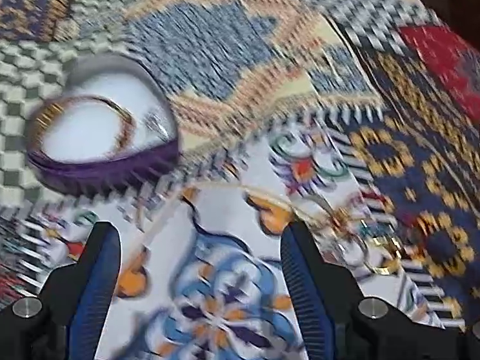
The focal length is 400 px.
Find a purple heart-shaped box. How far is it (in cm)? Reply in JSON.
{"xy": [120, 171], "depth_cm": 23.6}
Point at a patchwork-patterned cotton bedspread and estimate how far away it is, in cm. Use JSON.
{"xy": [324, 99], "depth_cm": 25.7}
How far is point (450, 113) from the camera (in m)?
0.279
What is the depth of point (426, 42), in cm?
35.8
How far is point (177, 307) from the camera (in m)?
0.183
